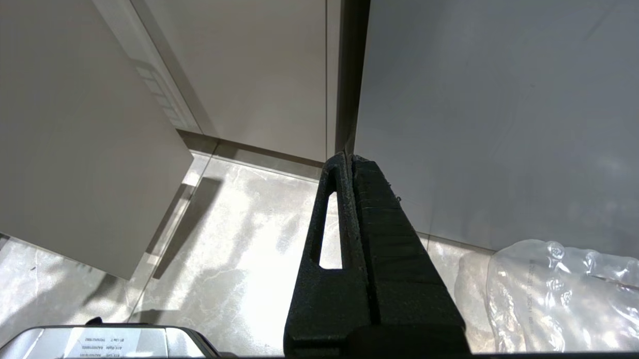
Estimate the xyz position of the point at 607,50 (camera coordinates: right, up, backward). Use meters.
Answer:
(0.258, 0.115, -0.292)

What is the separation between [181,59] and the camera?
2.027ft

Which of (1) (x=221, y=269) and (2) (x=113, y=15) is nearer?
(2) (x=113, y=15)

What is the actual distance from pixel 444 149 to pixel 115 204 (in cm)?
60.3

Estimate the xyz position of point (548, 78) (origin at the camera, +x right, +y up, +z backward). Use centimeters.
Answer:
(23.4, 10.3, -33.4)

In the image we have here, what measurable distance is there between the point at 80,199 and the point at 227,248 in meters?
0.346

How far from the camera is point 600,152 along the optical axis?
398mm

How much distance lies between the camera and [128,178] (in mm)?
655

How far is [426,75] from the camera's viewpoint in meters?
0.385

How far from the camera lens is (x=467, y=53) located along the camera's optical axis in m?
0.341

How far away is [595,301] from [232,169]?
0.858m

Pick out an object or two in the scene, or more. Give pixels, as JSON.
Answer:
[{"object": "clear plastic bag", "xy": [570, 296]}]

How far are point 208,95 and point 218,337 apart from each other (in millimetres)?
523

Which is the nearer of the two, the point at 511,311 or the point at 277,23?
the point at 277,23

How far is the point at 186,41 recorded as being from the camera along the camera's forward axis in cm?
57.2

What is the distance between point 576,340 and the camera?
0.603m

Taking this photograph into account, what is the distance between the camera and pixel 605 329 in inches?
23.10

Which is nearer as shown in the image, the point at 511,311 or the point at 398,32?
the point at 398,32
